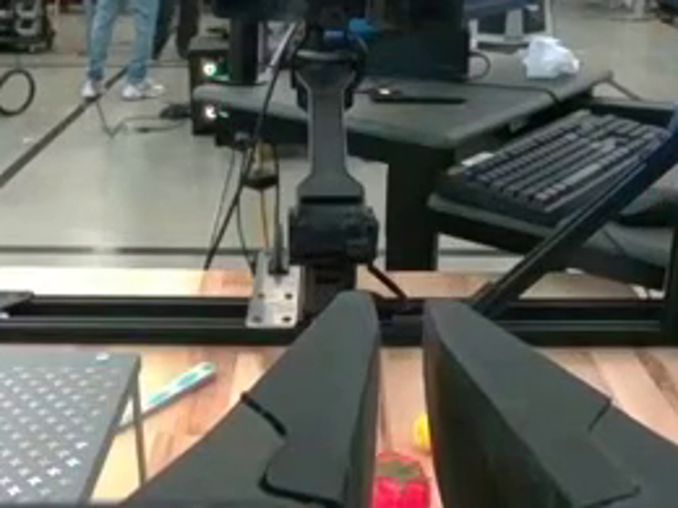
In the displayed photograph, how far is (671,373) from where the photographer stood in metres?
0.694

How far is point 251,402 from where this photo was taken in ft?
0.247

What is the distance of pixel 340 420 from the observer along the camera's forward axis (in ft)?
0.238

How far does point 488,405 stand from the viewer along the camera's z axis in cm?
8.0

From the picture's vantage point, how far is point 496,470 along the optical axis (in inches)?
3.09
